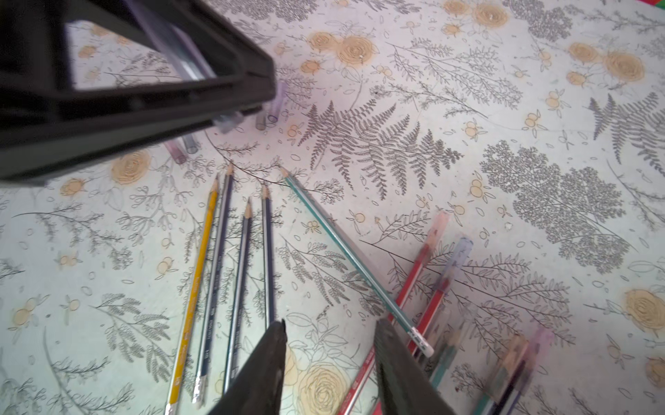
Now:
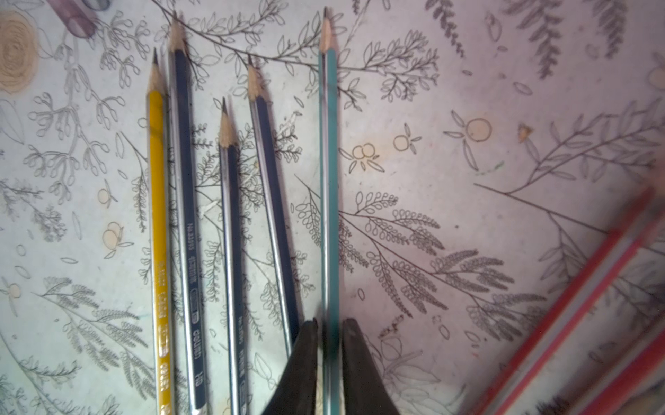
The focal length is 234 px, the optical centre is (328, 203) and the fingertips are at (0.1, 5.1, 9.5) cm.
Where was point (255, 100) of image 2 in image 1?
[264, 198]
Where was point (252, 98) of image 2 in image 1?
[263, 197]
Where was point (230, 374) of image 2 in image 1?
[227, 352]
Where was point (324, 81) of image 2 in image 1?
[297, 193]
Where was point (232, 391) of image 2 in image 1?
[227, 364]
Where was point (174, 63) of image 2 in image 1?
[227, 180]
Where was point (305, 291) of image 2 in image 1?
[278, 295]
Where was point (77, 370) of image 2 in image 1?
[106, 364]
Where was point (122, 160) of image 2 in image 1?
[183, 223]
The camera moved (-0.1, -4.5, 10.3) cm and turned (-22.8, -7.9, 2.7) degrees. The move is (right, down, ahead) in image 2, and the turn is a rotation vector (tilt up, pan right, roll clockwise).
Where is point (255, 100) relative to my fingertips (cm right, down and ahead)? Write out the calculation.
Same point in image 1: (264, 198)
Lens distortion: small
Without the rotation = (264, 198) rotated by (22.8, 7.9, -2.7) degrees = (291, 103)
Parallax in x = 291 - 255 = 36 px
Pixels from centre = 291 - 328 = -37 px
Depth = (focal length * move right - pixels from centre * move ahead) / parallax = (234 * (-0.1) - (-37) * 10.3) / 36 = (-23.4 - (-381.1)) / 36 = 357.7 / 36 = 9.9 cm
Right of the camera ~ -3.1 cm
Down from the camera ~ -4.1 cm
From the fingertips = (right, down, depth) - fingertips = (-3.1, -4.1, 9.9) - (0.1, 5.1, 9.5) = (-3.2, -9.2, 0.4) cm
Is that point where the fingertips would close? no
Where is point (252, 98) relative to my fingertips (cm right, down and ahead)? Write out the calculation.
Same point in image 1: (263, 197)
Lens distortion: small
Without the rotation = (263, 197) rotated by (22.8, 7.9, -2.7) degrees = (290, 102)
Parallax in x = 290 - 252 = 38 px
Pixels from centre = 290 - 328 = -38 px
Depth = (focal length * move right - pixels from centre * move ahead) / parallax = (234 * (-0.1) - (-38) * 10.3) / 38 = (-23.4 - (-391.4)) / 38 = 368 / 38 = 9.7 cm
Right of the camera ~ -3.1 cm
Down from the camera ~ -4.1 cm
From the fingertips = (right, down, depth) - fingertips = (-3.1, -4.1, 9.7) - (0.1, 5.1, 9.5) = (-3.2, -9.2, 0.2) cm
Is that point where the fingertips would close? no
